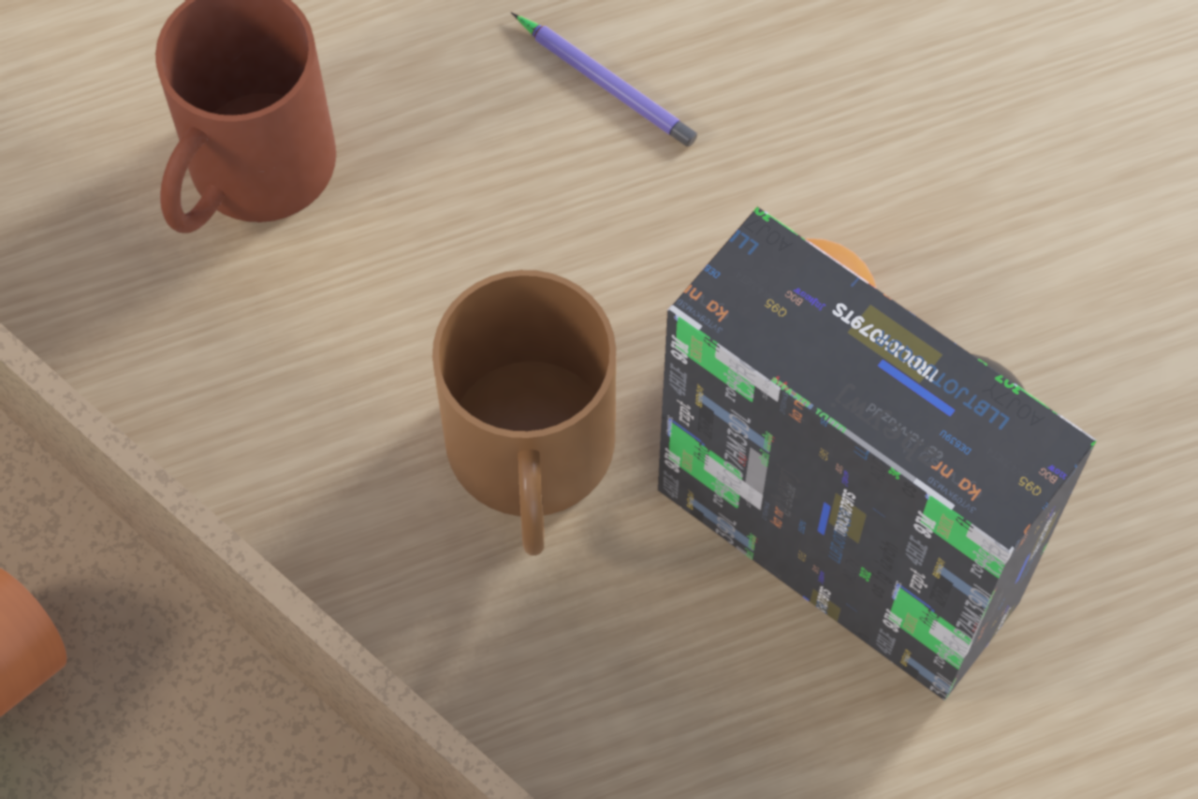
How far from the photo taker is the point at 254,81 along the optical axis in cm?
130.3

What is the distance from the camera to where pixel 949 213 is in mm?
1291

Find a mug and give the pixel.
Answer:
(527, 382)

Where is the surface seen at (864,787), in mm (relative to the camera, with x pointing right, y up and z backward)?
(123, -180, -1174)

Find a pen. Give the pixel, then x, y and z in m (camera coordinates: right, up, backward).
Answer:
(609,81), at (0.006, 0.164, -1.311)

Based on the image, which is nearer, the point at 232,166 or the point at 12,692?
the point at 12,692

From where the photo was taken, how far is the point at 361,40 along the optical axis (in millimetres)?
1331

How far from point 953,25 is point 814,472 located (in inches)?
14.19

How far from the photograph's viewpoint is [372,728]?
113.9 centimetres

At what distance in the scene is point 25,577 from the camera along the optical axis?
1.212 meters

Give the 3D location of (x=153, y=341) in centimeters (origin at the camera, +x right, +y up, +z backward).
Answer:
(-22.2, 2.9, -126.4)

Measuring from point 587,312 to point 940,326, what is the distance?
0.199m

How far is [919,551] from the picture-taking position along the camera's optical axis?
1062 mm

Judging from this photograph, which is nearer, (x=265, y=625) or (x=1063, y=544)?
(x=265, y=625)

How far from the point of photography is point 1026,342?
49.70 inches

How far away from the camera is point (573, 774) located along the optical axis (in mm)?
1177

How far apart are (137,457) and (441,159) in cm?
27.3

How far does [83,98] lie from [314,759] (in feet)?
1.241
